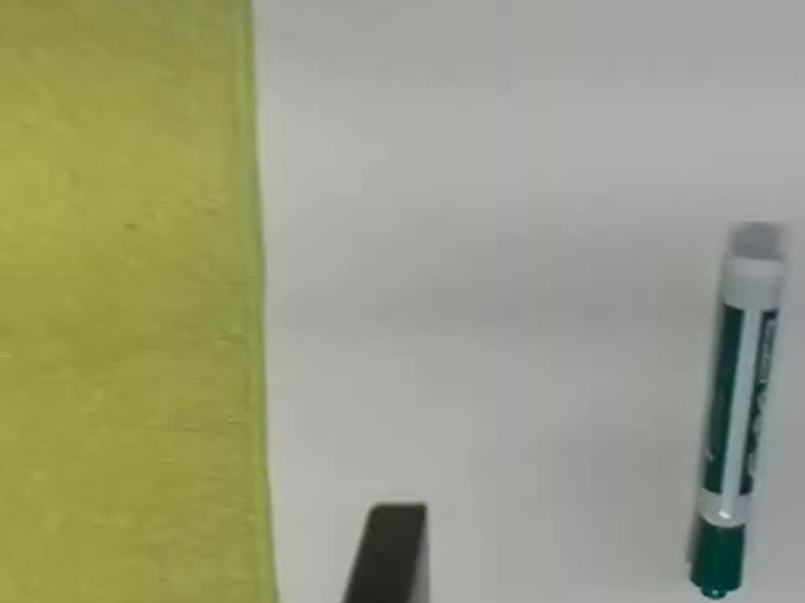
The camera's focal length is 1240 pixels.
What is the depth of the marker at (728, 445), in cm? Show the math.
Actual size: about 13.4 cm
Opposite edges: (707, 596), (760, 222)
Apparent size = sqrt((760 - 707)^2 + (596 - 222)^2) = 378 px
Distance from the camera = focal length * actual size / apparent size = 1240 * 13.4 / 378 = 44.0 cm
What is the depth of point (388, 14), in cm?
36.8
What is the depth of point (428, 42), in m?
0.37
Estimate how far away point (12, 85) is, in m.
0.36
